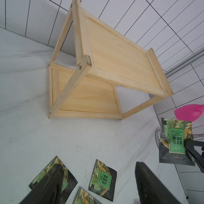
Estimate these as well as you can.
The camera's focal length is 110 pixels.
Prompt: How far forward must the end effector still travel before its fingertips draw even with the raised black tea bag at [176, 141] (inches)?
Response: 5 inches

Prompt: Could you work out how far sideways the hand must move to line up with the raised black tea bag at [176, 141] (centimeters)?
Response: 17 centimeters right

